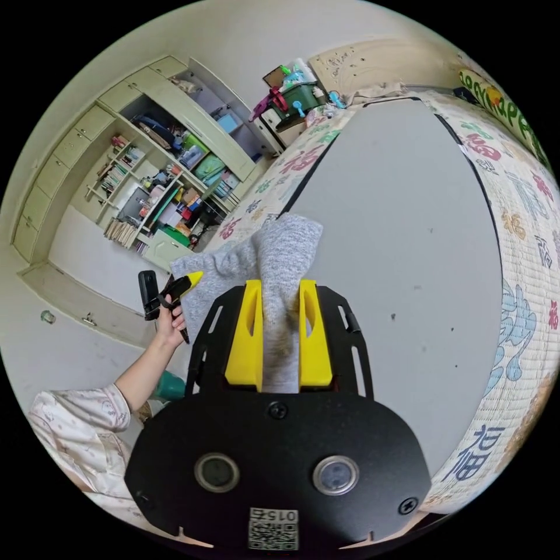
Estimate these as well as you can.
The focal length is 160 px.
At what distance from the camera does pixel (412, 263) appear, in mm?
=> Approximately 254 mm.
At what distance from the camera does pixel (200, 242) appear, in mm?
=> Approximately 3275 mm.
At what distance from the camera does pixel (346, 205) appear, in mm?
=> Approximately 428 mm.
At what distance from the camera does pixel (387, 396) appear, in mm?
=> Approximately 195 mm.
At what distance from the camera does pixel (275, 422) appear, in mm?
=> Approximately 42 mm.
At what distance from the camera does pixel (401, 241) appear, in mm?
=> Approximately 283 mm.
